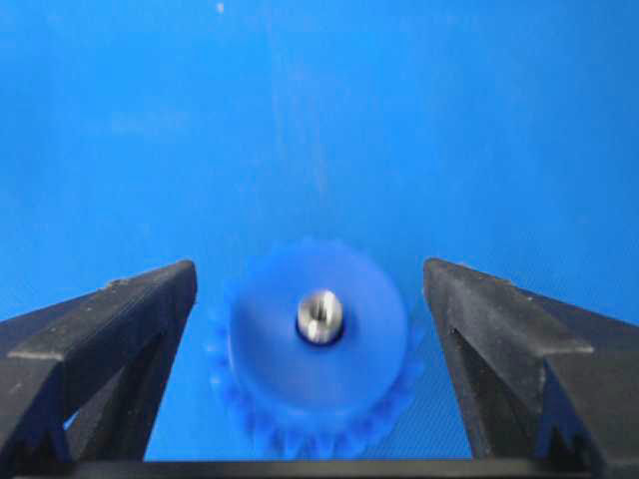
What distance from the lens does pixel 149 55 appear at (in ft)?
0.853

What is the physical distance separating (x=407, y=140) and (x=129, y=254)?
0.374ft

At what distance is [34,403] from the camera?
0.268 ft

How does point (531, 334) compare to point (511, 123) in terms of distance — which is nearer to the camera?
point (531, 334)

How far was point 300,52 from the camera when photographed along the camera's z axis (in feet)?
0.874

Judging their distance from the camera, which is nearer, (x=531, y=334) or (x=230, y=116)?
(x=531, y=334)

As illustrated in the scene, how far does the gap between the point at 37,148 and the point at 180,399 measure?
0.109m

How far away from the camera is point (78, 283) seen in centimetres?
22.1

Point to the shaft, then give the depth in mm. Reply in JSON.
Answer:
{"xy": [319, 315], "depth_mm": 173}

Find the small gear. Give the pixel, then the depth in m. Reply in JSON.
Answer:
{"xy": [316, 345], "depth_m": 0.174}

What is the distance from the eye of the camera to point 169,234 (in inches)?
9.08

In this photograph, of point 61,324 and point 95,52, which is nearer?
point 61,324

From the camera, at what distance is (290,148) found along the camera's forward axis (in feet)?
0.815

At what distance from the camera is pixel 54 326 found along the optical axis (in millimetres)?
107

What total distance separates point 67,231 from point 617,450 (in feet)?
0.646

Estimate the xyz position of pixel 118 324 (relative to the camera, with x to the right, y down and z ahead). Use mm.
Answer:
(-33, 13, 109)

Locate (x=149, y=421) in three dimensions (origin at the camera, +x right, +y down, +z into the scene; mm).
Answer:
(-32, 34, 127)

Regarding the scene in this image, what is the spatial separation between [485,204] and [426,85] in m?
0.057

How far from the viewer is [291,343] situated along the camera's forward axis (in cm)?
17.3
